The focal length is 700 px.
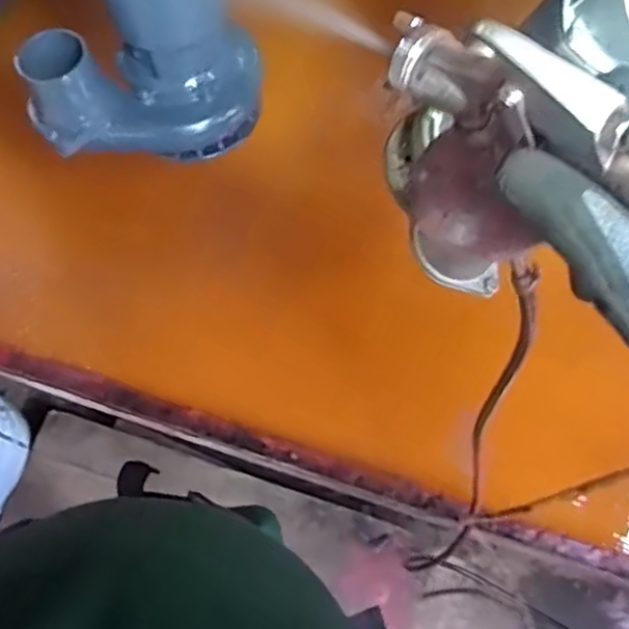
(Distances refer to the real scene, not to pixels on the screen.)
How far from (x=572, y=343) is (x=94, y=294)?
85.4 cm

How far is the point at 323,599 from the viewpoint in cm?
52.6

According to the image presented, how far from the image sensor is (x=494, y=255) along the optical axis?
1.088ft

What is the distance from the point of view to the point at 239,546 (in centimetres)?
51.1

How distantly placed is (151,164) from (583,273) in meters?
1.231

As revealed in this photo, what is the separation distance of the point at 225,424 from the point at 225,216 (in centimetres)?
43.0

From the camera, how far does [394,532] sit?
1602 millimetres

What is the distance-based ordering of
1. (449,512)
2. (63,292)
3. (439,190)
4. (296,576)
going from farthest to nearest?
(63,292), (449,512), (296,576), (439,190)

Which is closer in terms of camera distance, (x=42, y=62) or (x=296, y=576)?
(x=296, y=576)

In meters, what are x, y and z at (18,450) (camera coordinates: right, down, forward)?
(-0.615, 0.279, 1.413)

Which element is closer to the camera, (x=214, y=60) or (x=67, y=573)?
(x=67, y=573)

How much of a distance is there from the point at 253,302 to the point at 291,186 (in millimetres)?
237

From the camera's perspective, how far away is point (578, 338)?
3.606ft

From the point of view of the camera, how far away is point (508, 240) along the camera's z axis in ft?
1.083

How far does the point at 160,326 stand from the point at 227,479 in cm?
39.3

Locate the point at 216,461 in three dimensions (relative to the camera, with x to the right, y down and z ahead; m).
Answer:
(-0.220, 0.316, 1.530)

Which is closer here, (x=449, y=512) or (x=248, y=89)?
(x=248, y=89)

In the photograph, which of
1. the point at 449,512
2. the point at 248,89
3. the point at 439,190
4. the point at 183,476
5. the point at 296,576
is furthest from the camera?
the point at 183,476

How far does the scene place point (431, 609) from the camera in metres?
1.657

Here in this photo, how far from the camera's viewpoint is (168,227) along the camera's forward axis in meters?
1.363

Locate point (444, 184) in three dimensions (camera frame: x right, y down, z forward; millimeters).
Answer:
(64, -66, 350)

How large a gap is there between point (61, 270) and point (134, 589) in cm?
105.8

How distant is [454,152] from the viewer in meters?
0.351
